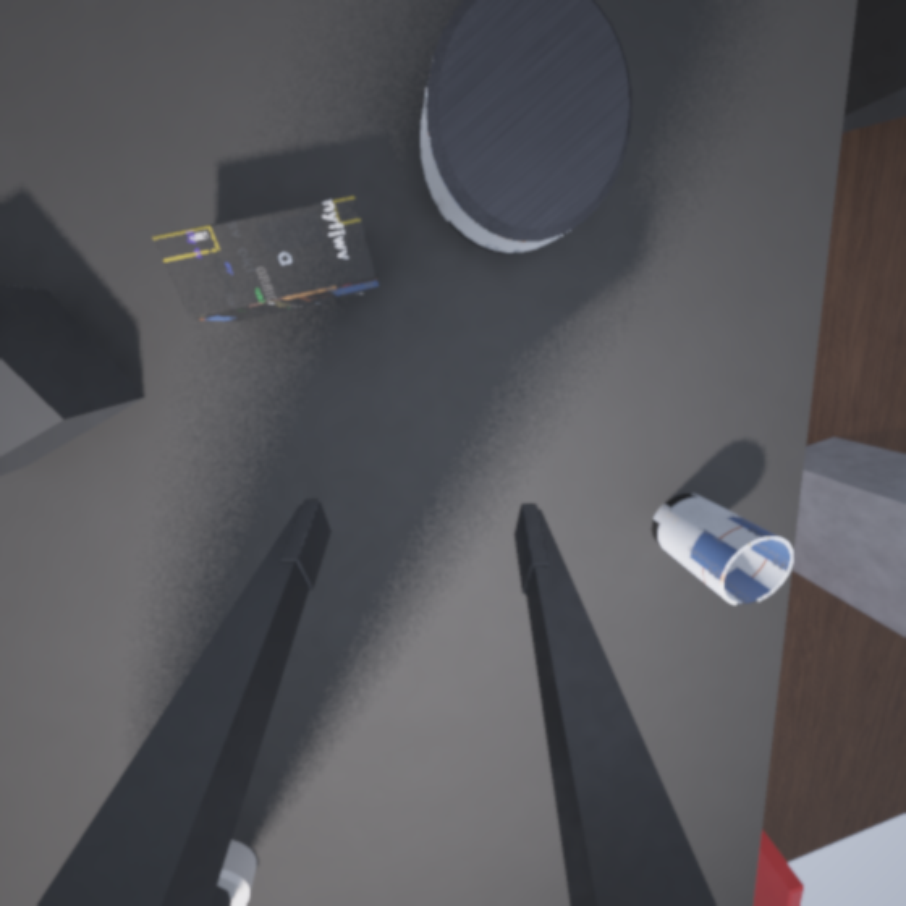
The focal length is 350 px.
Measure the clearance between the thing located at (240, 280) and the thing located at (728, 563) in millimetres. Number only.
233
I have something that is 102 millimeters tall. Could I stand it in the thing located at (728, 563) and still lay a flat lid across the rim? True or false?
false
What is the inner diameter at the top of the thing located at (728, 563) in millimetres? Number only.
44
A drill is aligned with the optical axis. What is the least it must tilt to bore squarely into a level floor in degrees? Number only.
21
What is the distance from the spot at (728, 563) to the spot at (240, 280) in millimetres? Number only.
273
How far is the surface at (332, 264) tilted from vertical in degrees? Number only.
90
